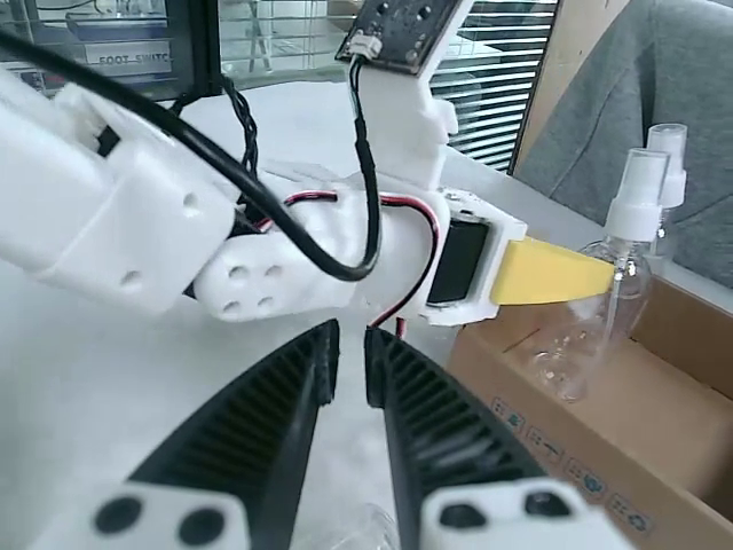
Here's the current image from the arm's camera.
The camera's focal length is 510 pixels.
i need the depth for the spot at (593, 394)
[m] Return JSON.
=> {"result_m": 0.313}
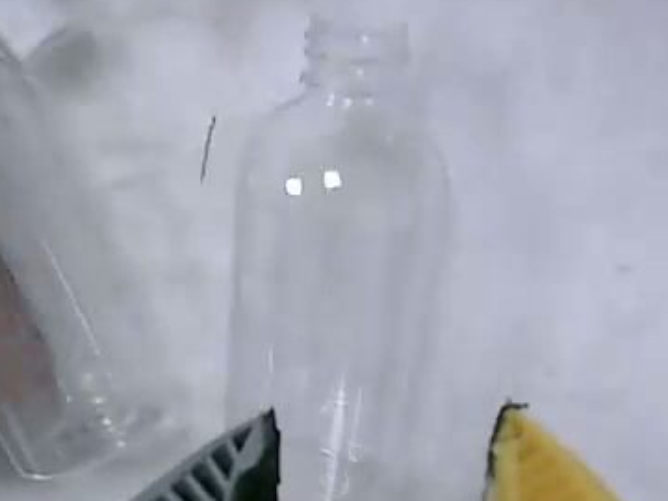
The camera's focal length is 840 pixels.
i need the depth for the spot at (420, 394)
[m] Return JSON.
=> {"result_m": 0.211}
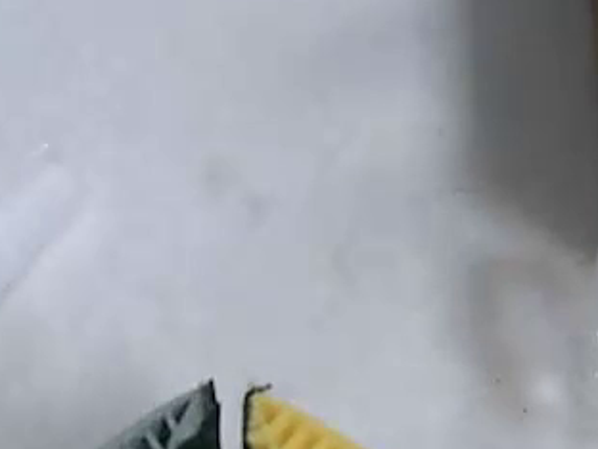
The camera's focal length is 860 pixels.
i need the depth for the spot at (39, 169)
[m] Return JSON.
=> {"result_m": 0.239}
